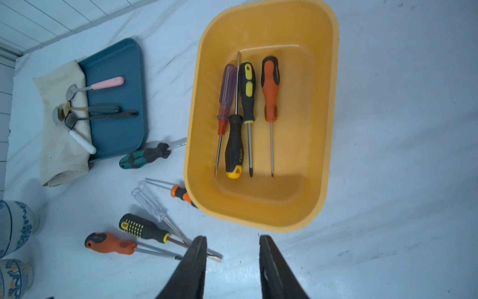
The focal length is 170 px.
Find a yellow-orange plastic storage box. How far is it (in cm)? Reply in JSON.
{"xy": [289, 29], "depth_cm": 22.9}
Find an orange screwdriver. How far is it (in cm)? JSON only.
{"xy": [102, 242], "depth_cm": 30.4}
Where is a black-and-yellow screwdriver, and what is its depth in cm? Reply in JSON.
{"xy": [246, 81], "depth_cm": 23.8}
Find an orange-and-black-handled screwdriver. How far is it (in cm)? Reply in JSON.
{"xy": [271, 76], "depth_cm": 22.9}
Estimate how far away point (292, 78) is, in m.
0.24
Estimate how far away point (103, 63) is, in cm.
37.6
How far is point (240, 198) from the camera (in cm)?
24.8
